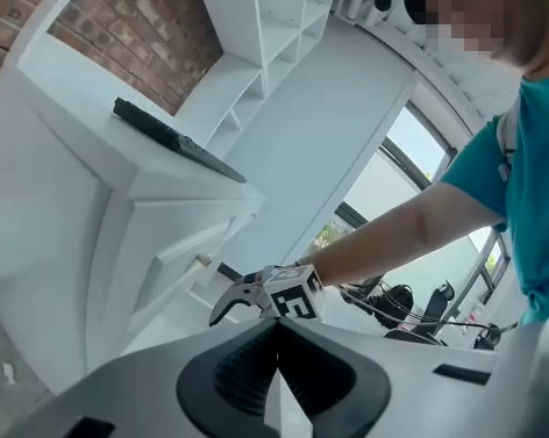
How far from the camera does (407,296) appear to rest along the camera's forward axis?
1430 millimetres

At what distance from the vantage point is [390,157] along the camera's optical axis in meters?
1.595

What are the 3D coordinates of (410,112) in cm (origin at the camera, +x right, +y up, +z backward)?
(150.9, 124.5, -153.8)

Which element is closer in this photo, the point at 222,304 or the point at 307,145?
the point at 222,304

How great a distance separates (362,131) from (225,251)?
1.504 metres

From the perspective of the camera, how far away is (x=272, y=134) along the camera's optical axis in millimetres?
1286

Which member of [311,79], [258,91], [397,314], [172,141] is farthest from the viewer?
[397,314]

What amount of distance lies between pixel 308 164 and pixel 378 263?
1.164 metres

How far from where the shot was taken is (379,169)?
1638mm

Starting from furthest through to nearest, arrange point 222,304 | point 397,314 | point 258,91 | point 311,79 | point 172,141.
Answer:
point 397,314
point 311,79
point 258,91
point 222,304
point 172,141

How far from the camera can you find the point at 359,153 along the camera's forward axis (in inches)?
52.08

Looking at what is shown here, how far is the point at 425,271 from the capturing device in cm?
177.1

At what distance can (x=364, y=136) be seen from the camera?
4.277ft

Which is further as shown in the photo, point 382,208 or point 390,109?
point 382,208

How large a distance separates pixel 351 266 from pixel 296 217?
1.090 m

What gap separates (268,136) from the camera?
1288 mm

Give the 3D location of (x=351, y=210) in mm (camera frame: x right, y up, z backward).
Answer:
(750, 87, -1624)

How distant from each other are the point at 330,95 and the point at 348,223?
1.180 m

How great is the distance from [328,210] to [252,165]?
0.691 meters

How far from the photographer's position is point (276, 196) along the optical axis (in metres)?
1.351

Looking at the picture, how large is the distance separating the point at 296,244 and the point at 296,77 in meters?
1.379

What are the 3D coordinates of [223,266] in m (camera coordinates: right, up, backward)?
(-0.425, -0.395, -1.397)

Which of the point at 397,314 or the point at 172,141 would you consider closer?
the point at 172,141
